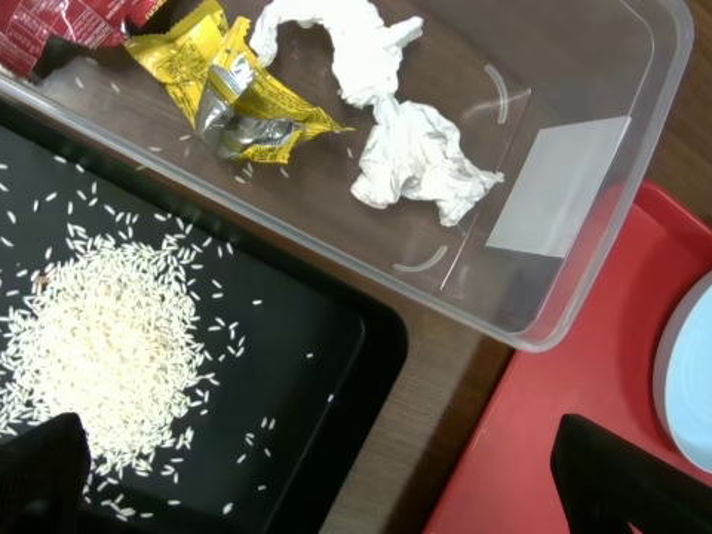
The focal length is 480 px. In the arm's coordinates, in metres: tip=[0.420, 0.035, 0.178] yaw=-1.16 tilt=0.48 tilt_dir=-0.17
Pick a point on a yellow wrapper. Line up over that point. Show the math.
Yellow wrapper: pixel (252, 119)
Spot straight below the gripper: (230, 309)
Gap right in the picture ≈ 0.009 m
Gap up in the picture ≈ 0.101 m
Picture right, in the arm's axes = (cos(yaw), sin(yaw)) = (cos(-1.16), sin(-1.16)) = (0.399, -0.917)
Picture up, in the arm's axes = (-sin(yaw), cos(yaw)) = (0.917, 0.399)
Move = gap right · picture right + gap up · picture up = 0.009 · (0.399, -0.917) + 0.101 · (0.917, 0.399) = (0.096, 0.032) m
Target = tip + move = (0.420, 0.035) + (0.096, 0.032) = (0.516, 0.067) m
Distance to move = √(0.096² + 0.032²) = 0.101 m
Lined up already (within 0.02 m)? 0.101 ≥ 0.02, so no
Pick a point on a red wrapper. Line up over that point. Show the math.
Red wrapper: pixel (15, 24)
Spot straight below the gripper: (230, 309)
Gap right in the picture ≈ -0.098 m
Gap up in the picture ≈ 0.133 m
Picture right, in the arm's axes = (cos(yaw), sin(yaw)) = (cos(-1.16), sin(-1.16)) = (0.399, -0.917)
Picture up, in the arm's axes = (-sin(yaw), cos(yaw)) = (0.917, 0.399)
Move = gap right · picture right + gap up · picture up = -0.098 · (0.399, -0.917) + 0.133 · (0.917, 0.399) = (0.083, 0.143) m
Target = tip + move = (0.420, 0.035) + (0.083, 0.143) = (0.503, 0.178) m
Distance to move = √(0.083² + 0.143²) = 0.165 m
Lined up already (within 0.02 m)? 0.165 ≥ 0.02, so no
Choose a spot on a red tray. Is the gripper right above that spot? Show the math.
Red tray: pixel (588, 378)
Spot straight below the gripper: (230, 309)
Gap right in the picture ≈ 0.260 m
Gap up in the picture ≈ -0.060 m
Picture right, in the arm's axes = (cos(yaw), sin(yaw)) = (cos(-1.16), sin(-1.16)) = (0.399, -0.917)
Picture up, in the arm's axes = (-sin(yaw), cos(yaw)) = (0.917, 0.399)
Move = gap right · picture right + gap up · picture up = 0.260 · (0.399, -0.917) + (-0.060) · (0.917, 0.399) = (0.049, -0.262) m
Target = tip + move = (0.420, 0.035) + (0.049, -0.262) = (0.469, -0.227) m
Distance to move = √(0.049² + (-0.262)²) = 0.267 m
Lined up (within 0.02 m)? 0.267 ≥ 0.02, so no
